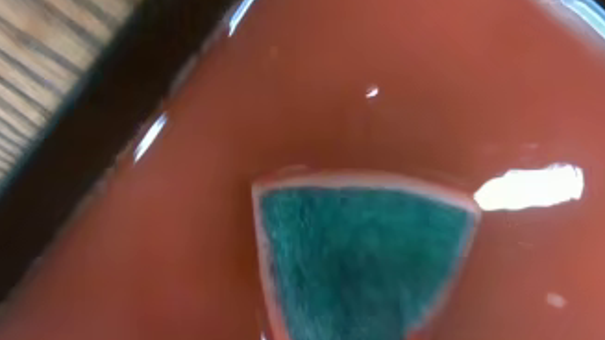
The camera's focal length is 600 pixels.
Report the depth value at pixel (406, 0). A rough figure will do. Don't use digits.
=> Fifteen centimetres.
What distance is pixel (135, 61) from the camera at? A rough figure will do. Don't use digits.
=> Thirteen centimetres.
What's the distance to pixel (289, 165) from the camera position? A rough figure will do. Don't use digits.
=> Sixteen centimetres.
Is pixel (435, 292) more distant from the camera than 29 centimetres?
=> No.
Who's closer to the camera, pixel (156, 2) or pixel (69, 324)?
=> Pixel (156, 2).
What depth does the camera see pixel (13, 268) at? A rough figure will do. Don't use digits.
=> Fifteen centimetres.
